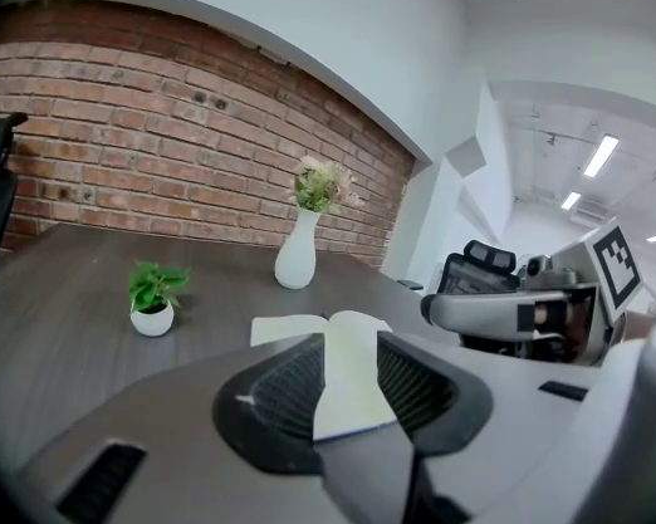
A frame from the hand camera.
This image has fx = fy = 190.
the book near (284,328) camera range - 33.0 centimeters
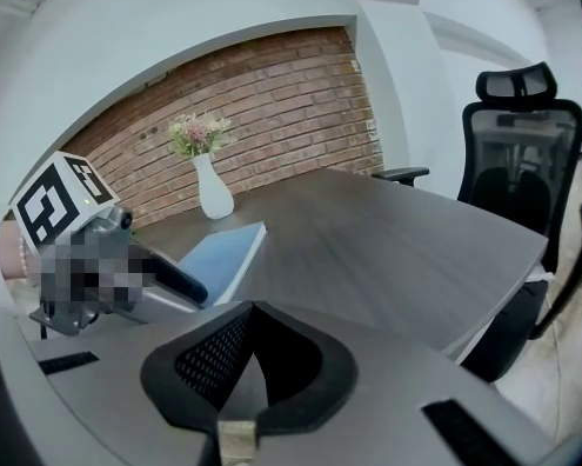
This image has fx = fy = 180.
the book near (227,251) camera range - 29.6 centimeters
